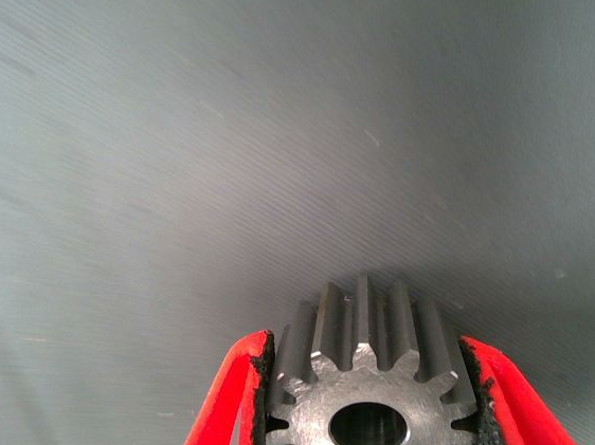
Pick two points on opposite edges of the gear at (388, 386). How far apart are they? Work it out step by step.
Physical size ≈ 3.7 cm
Edges: (276, 383), (471, 389)
Apparent size = √((471 - 276)² + (389 - 383)²) = 195 px
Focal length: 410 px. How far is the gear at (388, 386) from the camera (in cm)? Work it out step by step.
Depth = focal length × physical size / apparent size = 410 × 3.7 / 195 = 7.8 cm
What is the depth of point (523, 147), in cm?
8.5
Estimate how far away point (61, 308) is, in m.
0.113
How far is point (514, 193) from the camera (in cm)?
8.9
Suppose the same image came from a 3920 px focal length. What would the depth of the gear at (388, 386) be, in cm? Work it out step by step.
Depth = focal length × physical size / apparent size = 3920 × 3.7 / 195 = 74.4 cm
